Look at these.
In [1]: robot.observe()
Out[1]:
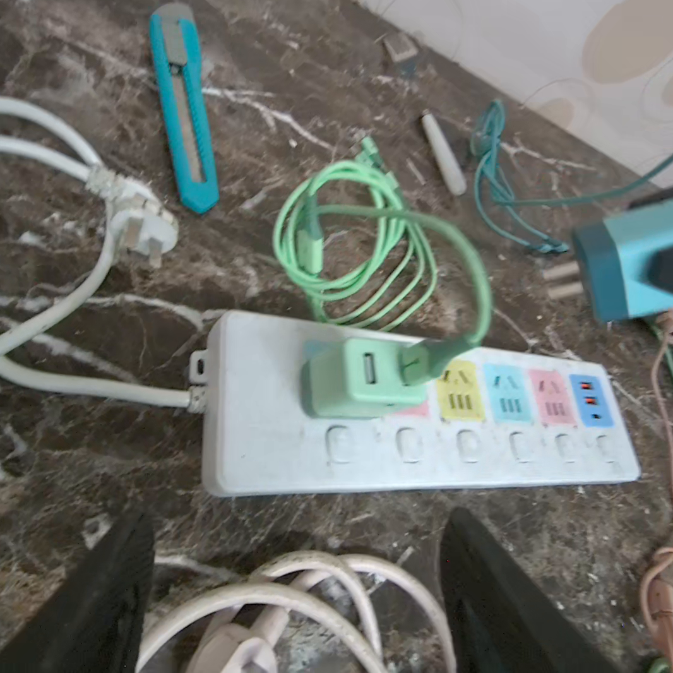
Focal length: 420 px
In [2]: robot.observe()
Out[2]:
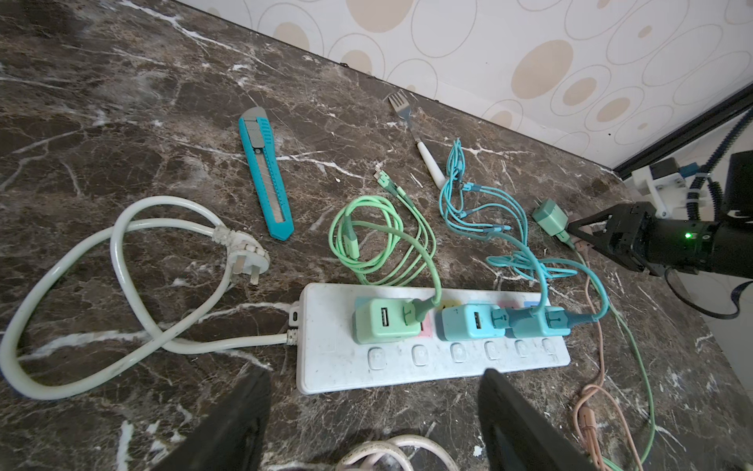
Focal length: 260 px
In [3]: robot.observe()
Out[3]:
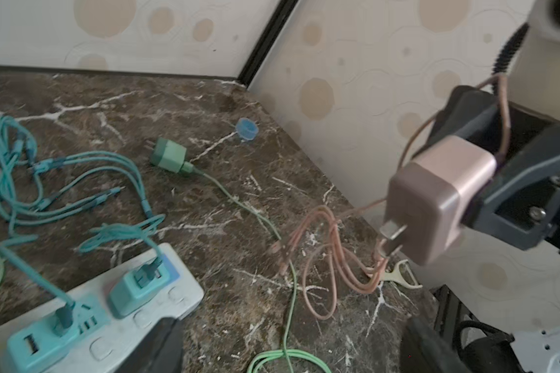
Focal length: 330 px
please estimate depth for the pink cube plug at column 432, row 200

13.2 cm.

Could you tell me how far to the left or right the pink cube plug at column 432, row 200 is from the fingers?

Right: 5.9 cm.

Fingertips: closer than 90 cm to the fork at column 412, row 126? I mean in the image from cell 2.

Yes.

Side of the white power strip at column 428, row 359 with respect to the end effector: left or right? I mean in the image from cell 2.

Right.

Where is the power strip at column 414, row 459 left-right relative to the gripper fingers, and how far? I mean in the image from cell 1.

Right: 6.4 cm.

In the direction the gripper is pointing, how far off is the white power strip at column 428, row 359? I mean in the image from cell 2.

10.0 cm.

